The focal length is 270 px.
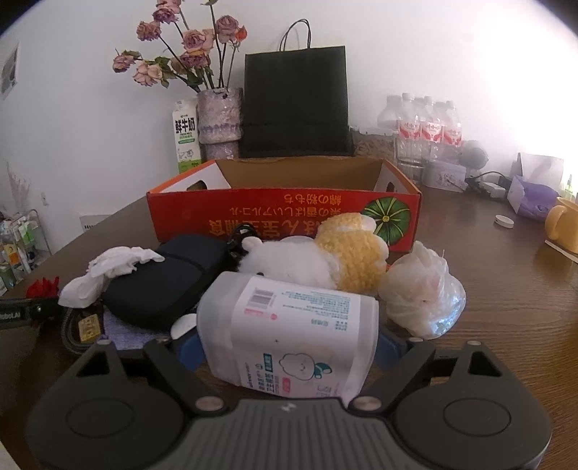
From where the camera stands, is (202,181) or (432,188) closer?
(202,181)

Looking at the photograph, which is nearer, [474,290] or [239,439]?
[239,439]

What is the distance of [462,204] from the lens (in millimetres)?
453

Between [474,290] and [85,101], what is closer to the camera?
[474,290]

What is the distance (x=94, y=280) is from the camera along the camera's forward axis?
177 millimetres

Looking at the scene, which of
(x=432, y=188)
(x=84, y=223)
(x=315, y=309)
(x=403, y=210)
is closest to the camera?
(x=315, y=309)

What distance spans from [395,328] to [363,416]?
0.154 m

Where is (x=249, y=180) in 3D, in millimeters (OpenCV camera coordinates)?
(-77, -156, 499)

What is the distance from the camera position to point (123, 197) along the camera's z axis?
0.919 metres

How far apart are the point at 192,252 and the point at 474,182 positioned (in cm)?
68.1

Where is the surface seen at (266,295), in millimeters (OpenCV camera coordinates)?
(-10, 15, 113)

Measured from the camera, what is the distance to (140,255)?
19.5 cm

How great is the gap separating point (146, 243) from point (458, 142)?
728 mm

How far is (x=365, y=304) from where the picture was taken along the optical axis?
10.8 cm

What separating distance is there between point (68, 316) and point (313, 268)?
0.227 m

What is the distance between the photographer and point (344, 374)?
0.103 m

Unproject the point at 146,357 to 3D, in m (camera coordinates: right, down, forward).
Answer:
(-0.046, 0.031, 0.075)

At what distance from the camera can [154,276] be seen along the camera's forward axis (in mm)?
193

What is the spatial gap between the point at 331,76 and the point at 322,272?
1.723 feet

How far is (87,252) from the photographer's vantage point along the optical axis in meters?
0.332

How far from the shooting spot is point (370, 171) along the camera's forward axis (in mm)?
457

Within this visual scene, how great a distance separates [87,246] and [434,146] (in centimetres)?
77.9

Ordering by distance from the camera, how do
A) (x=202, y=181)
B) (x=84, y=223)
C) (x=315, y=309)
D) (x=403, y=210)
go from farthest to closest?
1. (x=84, y=223)
2. (x=202, y=181)
3. (x=403, y=210)
4. (x=315, y=309)
